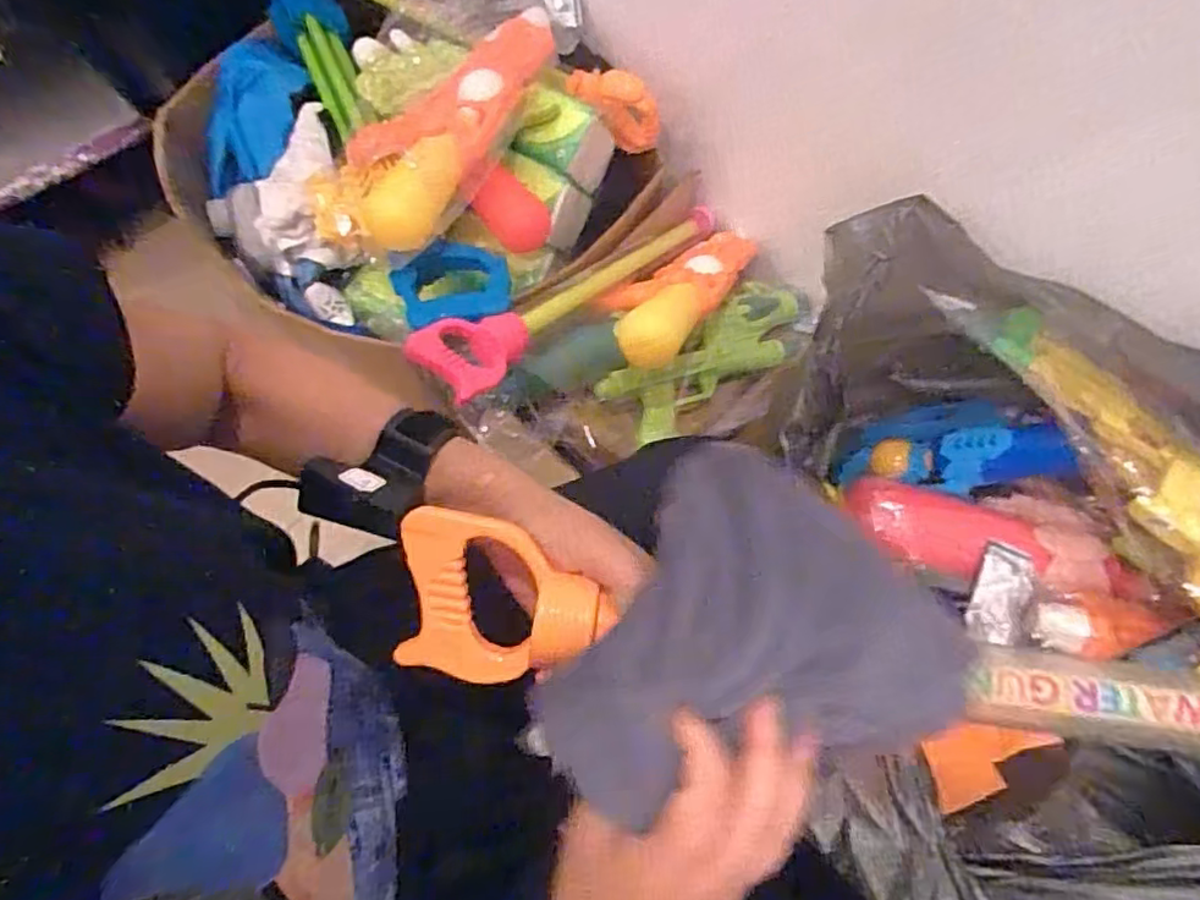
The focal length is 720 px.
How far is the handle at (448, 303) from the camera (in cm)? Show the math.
Opposite edges: (391, 285), (512, 285)
Actual span ≈ 13.1 cm
Span in pixels = 512 - 391 = 121 px
Depth = focal length · actual span / span in pixels = 720 · 13.1 / 121 = 78.0 cm
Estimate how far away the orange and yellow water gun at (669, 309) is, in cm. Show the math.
Opposite edges: (613, 333), (756, 251)
Actual span ≈ 20.7 cm
Span in pixels = √((756 - 613)² + (333 - 251)²) = 165 px
Depth = focal length · actual span / span in pixels = 720 · 20.7 / 165 = 90.3 cm
